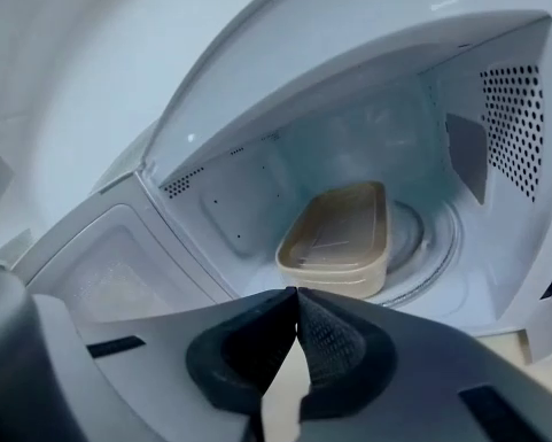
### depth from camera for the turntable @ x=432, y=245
149mm

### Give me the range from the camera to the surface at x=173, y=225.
190mm

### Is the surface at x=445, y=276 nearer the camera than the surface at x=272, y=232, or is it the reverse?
the surface at x=445, y=276

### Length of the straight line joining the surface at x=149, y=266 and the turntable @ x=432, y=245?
316mm

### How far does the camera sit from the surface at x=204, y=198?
220mm

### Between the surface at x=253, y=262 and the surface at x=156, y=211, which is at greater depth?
the surface at x=253, y=262

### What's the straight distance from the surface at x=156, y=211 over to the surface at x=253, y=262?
154mm

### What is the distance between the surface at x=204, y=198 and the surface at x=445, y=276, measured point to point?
284mm

